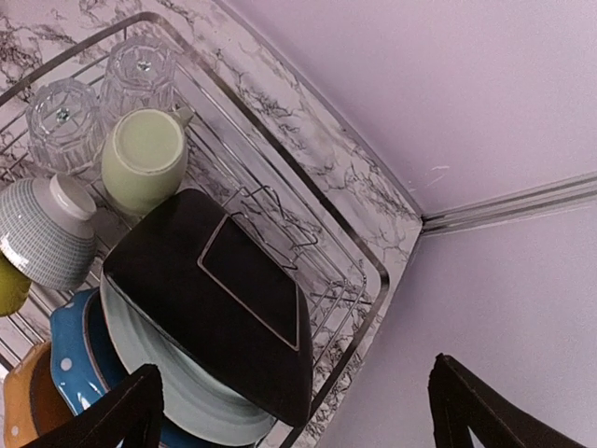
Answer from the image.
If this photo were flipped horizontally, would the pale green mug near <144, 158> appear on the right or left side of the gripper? right
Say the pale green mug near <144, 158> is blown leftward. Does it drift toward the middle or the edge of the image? the edge
